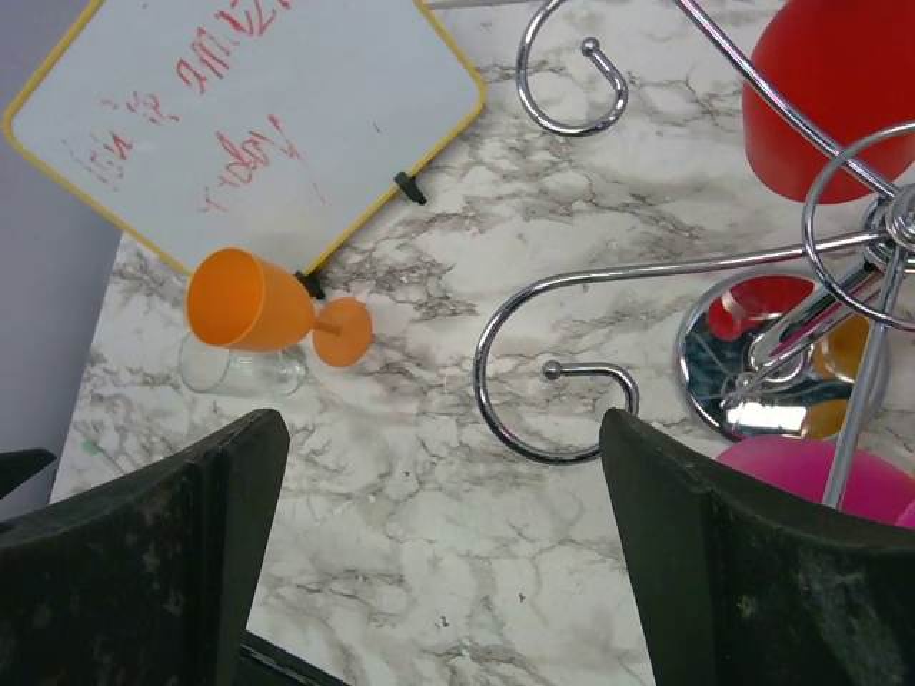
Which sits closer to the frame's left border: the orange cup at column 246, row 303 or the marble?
the orange cup
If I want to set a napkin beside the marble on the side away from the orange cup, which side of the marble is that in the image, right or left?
right
